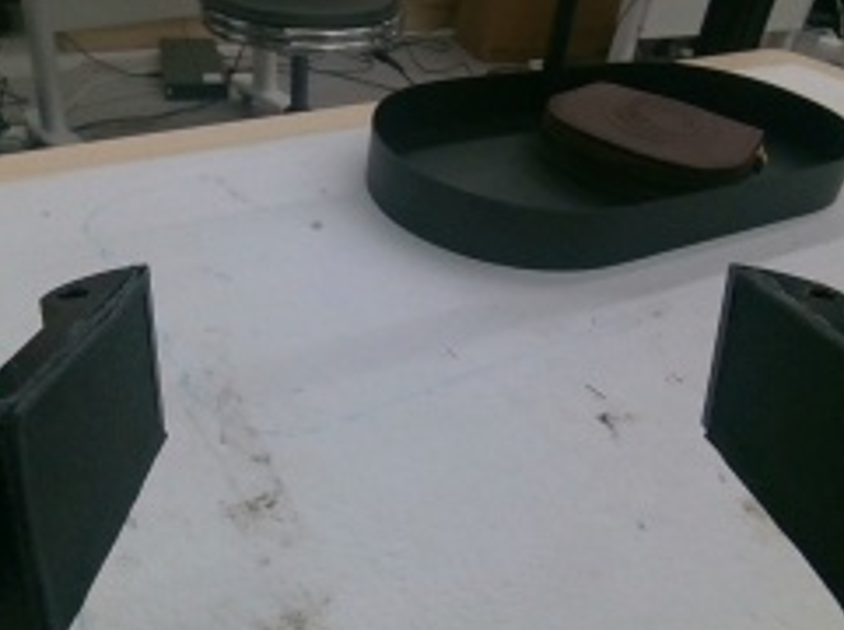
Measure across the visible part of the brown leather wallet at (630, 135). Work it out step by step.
Real size ~ 11.2 cm
Edges: (543, 131), (760, 142)
Size in pixels = sqrt((760 - 543)**2 + (142 - 131)**2) = 217 px
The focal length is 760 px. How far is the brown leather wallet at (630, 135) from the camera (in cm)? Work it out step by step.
Depth = focal length * real size / size in pixels = 760 * 11.2 / 217 = 39.2 cm
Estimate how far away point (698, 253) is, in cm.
35.5
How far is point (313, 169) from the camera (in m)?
0.392
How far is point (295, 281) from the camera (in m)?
0.307
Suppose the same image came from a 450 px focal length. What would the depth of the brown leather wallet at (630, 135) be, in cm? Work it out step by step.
Depth = focal length * real size / size in pixels = 450 * 11.2 / 217 = 23.2 cm
